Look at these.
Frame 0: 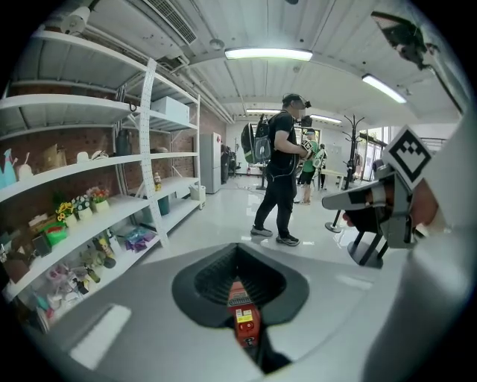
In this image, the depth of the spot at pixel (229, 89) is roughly 2.41 m.
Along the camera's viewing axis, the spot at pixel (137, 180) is 1.22 m out.
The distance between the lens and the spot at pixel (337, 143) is 4.07 m.
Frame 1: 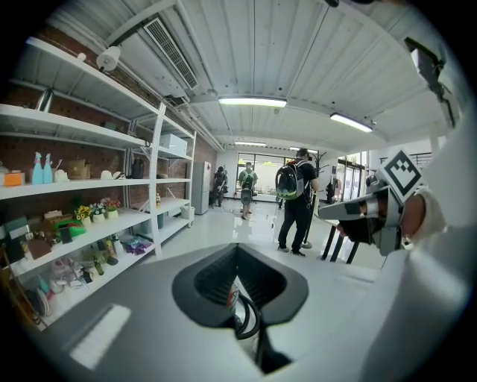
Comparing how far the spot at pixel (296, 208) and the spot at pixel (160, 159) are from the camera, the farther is the spot at pixel (160, 159).
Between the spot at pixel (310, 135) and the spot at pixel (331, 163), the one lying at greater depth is the spot at pixel (331, 163).
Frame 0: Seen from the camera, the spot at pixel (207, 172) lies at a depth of 2.54 m.
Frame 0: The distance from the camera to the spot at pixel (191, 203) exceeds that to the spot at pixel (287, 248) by 0.64 m.
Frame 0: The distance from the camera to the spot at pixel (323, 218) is 1.74 m.
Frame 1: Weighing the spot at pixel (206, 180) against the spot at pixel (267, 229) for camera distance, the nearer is the spot at pixel (267, 229).
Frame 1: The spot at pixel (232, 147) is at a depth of 4.83 m.
